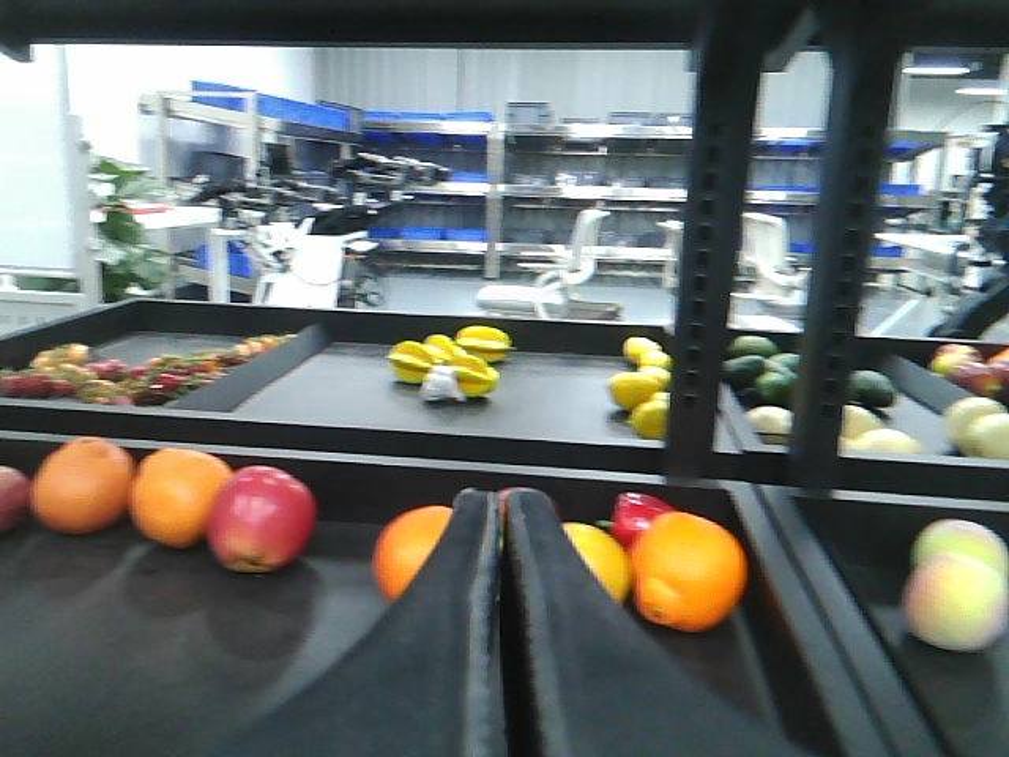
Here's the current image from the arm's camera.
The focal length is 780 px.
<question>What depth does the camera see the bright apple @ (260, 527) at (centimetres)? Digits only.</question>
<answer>68.9</answer>
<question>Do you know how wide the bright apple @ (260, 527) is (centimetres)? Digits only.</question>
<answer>8.9</answer>
